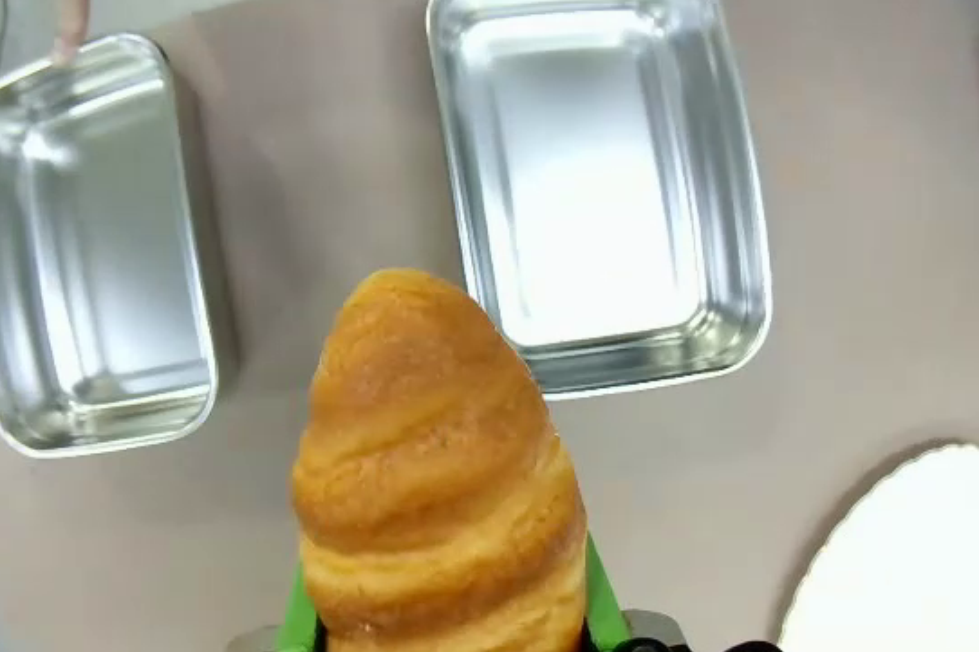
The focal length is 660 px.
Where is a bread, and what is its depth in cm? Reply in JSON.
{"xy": [439, 501], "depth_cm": 10.4}
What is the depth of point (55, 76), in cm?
25.4
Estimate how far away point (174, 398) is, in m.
0.324
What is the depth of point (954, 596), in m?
0.318
